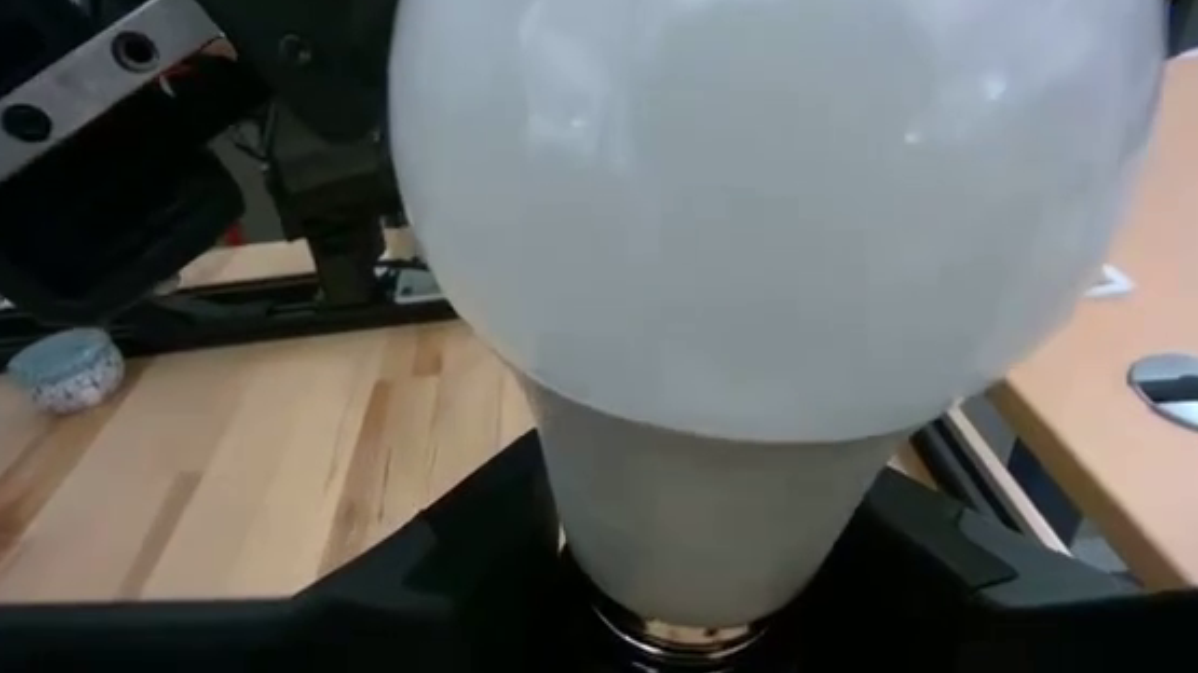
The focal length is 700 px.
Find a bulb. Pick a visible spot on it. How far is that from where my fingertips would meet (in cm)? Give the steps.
Where the fingertips would meet: pixel (691, 455), depth ≈ 10.9 cm
Bulb: pixel (767, 160), depth ≈ 4.4 cm
Forward = object depth − fingertip depth = 4.4 − 10.9 = -6.5 cm
Right of the fingertips ≈ -0.2 cm
Down from the fingertips ≈ -3.0 cm
Distance = √(forward² + right² + down²) = √((-6.5)² + (-0.2)² + (-3.0)²) = 7.2 cm
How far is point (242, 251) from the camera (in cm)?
67.1
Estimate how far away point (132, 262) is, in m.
0.123
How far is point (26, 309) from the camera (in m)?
0.115
